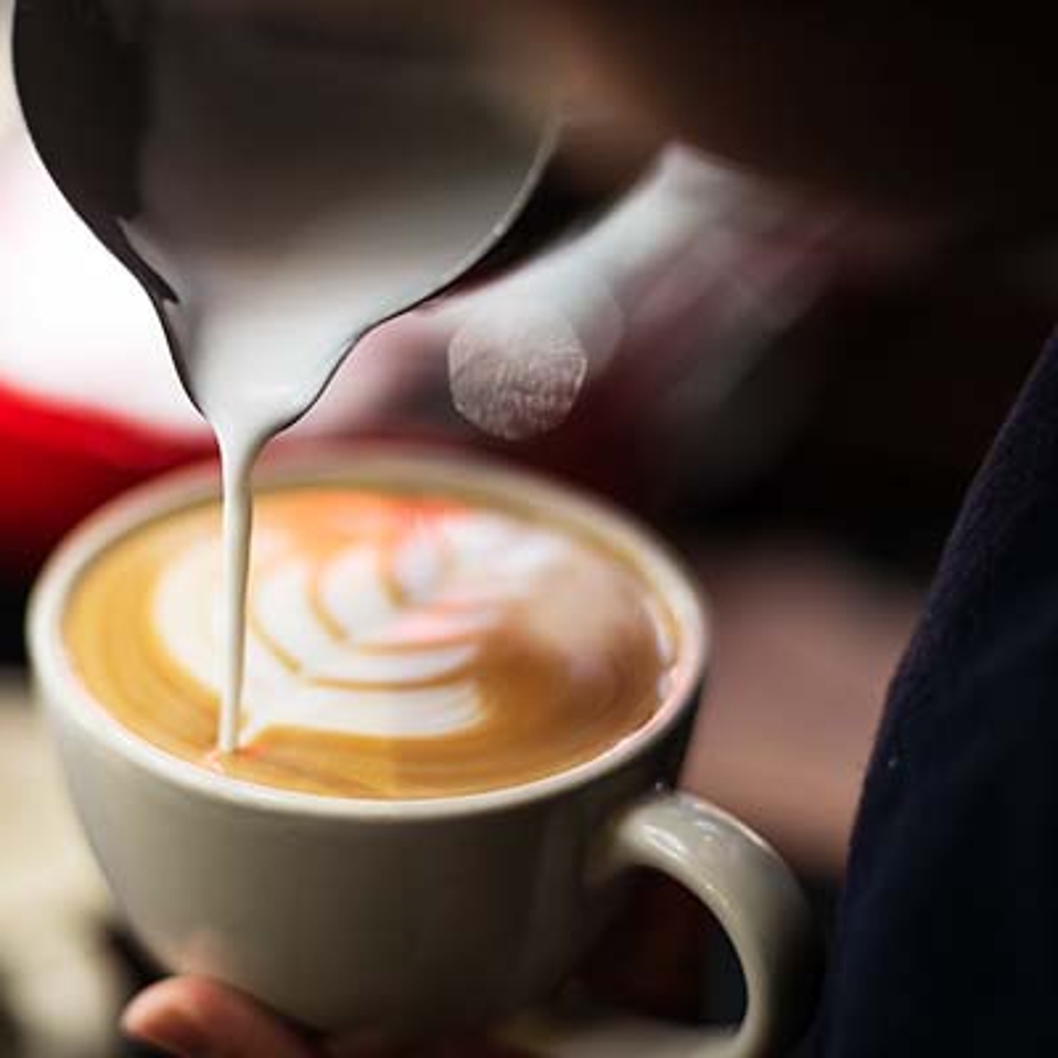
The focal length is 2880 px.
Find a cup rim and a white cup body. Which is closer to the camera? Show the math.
Cup rim: at (361, 469), depth ≈ 46.9 cm
White cup body: at (358, 858), depth ≈ 38.4 cm
Comparison: 38.4 < 46.9
Closer to the camera: white cup body
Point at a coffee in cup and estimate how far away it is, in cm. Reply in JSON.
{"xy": [376, 638], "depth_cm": 43.0}
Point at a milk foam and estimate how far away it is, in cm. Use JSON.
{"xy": [355, 622], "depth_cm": 43.3}
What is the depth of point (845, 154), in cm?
36.9
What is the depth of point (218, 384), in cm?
40.1
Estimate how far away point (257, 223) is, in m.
0.403
